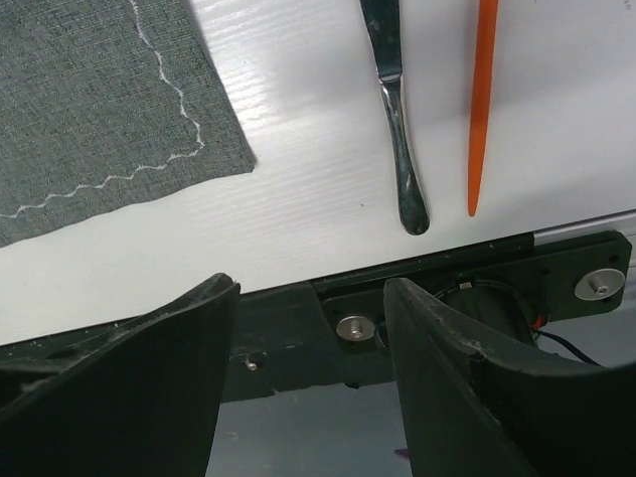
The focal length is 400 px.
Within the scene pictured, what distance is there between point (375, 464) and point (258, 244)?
357 millimetres

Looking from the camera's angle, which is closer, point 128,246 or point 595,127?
point 595,127

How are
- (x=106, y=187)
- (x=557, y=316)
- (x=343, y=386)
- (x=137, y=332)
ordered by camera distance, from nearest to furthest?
(x=137, y=332)
(x=106, y=187)
(x=557, y=316)
(x=343, y=386)

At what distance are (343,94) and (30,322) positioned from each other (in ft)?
1.04

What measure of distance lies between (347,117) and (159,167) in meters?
0.11

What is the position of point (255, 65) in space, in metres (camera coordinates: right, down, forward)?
(-0.030, -0.082, 0.187)

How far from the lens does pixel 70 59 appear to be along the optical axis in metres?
0.19

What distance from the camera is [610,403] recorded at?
4.2cm

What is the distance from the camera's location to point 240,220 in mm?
247

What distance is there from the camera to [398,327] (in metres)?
0.13

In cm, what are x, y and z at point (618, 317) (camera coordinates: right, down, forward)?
(21.9, 5.7, 28.6)

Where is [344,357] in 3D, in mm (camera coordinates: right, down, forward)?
(22, 100, 331)

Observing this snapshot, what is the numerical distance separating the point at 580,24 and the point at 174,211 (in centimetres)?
22.9

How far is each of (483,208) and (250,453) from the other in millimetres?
398

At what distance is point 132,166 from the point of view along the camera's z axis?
0.22 m

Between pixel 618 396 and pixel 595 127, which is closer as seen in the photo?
pixel 618 396

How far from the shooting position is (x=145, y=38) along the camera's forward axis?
17.9 cm

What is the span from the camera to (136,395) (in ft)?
0.22

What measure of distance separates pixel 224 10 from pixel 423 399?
0.17 metres

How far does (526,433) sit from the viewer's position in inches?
2.19

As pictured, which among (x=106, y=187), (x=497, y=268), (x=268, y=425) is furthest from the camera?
(x=268, y=425)

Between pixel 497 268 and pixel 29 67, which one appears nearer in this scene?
pixel 29 67

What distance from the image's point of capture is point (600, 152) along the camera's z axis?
20.7 centimetres
